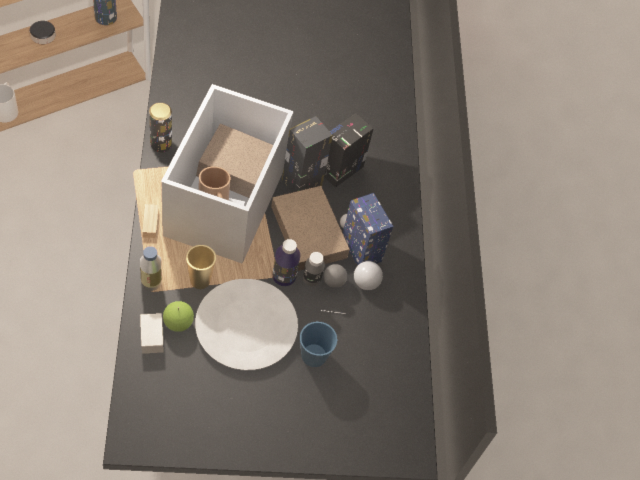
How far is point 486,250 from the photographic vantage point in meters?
3.60

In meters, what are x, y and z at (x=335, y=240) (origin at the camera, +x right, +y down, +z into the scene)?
(0.036, 0.001, 2.373)

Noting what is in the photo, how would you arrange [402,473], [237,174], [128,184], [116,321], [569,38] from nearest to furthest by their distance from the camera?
[402,473]
[237,174]
[116,321]
[128,184]
[569,38]

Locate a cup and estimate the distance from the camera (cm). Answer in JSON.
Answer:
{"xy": [317, 343], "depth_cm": 225.9}

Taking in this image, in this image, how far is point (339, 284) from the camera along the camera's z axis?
7.610 ft

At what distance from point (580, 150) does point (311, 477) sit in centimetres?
221.6

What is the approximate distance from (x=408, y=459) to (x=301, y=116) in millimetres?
943

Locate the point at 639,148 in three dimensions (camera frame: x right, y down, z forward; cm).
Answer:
(124.4, -35.6, 393.8)

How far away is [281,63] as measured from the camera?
2.70 m

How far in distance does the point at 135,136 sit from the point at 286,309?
160.1 cm

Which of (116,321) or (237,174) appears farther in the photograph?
(116,321)

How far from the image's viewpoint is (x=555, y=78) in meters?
4.08

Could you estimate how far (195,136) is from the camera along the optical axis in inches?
91.32

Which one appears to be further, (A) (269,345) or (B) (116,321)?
(B) (116,321)

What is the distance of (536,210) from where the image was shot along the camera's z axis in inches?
146.31

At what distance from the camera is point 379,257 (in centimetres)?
237.8

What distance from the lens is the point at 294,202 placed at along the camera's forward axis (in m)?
2.42

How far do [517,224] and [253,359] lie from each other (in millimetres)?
1721
